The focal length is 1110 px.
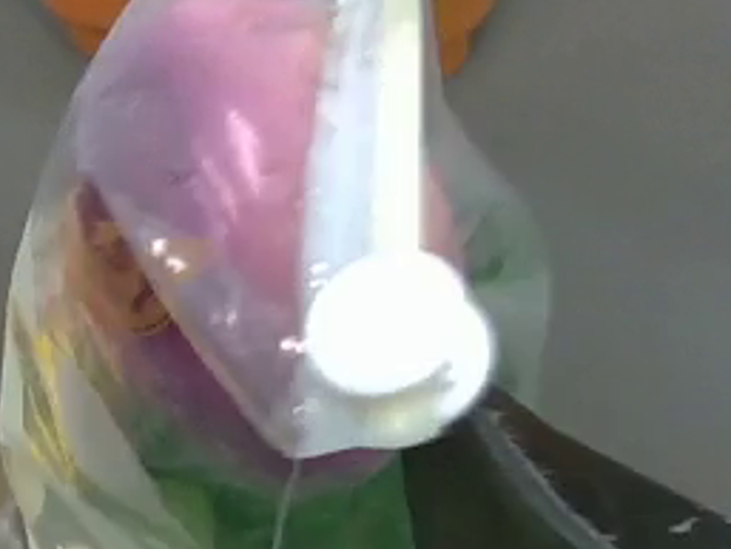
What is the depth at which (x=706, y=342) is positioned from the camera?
0.440m

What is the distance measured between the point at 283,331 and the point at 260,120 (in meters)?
0.032

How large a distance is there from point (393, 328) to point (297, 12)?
0.060 meters

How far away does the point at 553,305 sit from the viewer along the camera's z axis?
454mm

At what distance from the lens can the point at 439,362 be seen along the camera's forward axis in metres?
0.125

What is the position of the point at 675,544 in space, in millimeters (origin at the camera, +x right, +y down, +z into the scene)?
(24, 21, 93)

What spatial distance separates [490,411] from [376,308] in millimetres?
17

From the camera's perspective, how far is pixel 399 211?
13.7 cm

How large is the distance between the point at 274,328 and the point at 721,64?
46.2 cm

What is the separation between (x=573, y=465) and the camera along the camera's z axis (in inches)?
4.34

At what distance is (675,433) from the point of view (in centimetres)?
41.4

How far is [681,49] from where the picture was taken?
0.556 m

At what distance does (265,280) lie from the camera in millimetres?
138

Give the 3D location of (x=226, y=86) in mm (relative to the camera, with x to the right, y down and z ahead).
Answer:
(-20, -26, 154)

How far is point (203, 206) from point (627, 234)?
354 millimetres

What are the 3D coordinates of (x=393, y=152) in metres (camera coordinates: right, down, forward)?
(0.003, -0.016, 0.143)

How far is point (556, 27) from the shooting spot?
1.878ft
